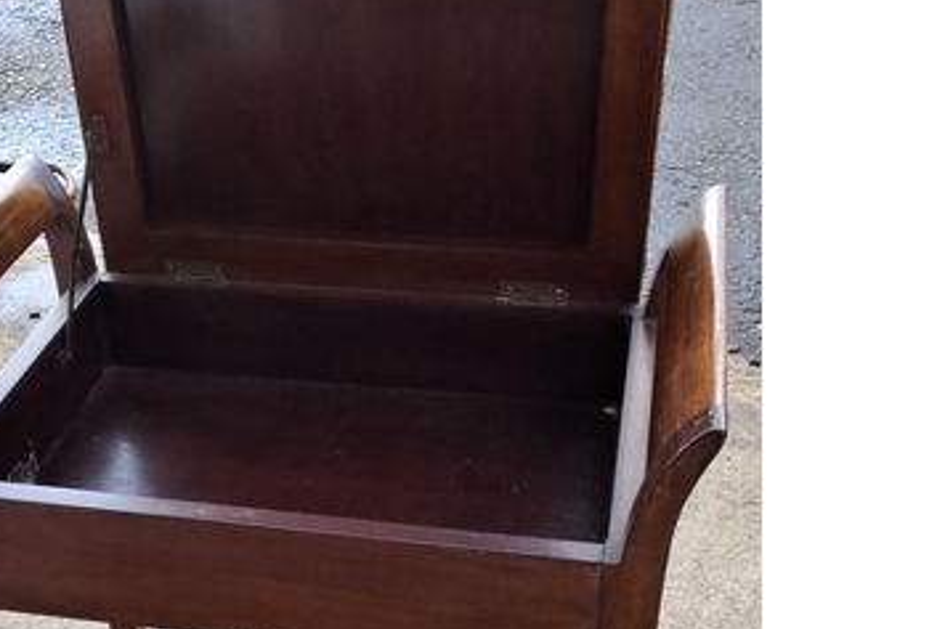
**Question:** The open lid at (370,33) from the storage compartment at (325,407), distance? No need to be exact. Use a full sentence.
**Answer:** A straight line from the open lid at (370,33) to the storage compartment at (325,407) would be 1 ft long.

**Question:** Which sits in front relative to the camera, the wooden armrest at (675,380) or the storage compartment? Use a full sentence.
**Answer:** Of the wooden armrest at (675,380) and the storage compartment, the one in front from the camera's view is the wooden armrest.

